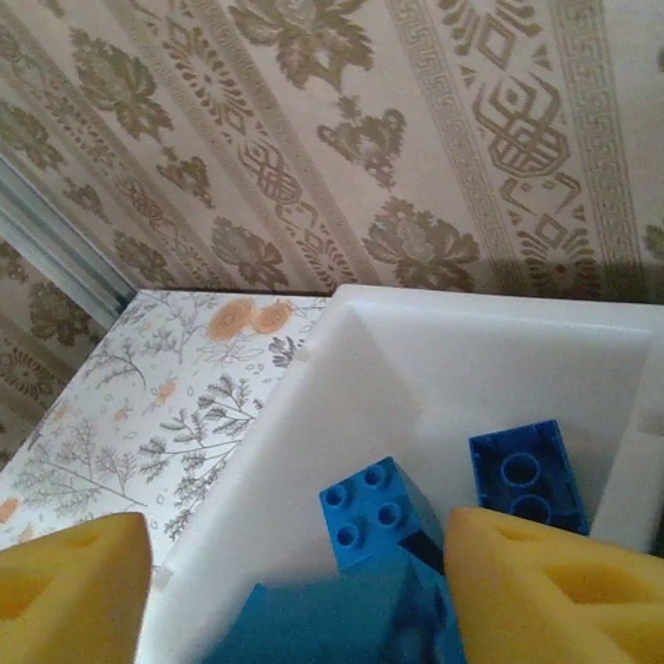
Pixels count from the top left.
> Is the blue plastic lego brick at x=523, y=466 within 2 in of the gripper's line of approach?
no
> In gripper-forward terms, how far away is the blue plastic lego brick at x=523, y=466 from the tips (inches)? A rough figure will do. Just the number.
3
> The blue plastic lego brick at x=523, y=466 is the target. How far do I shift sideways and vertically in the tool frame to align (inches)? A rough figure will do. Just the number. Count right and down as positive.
[3, 2]
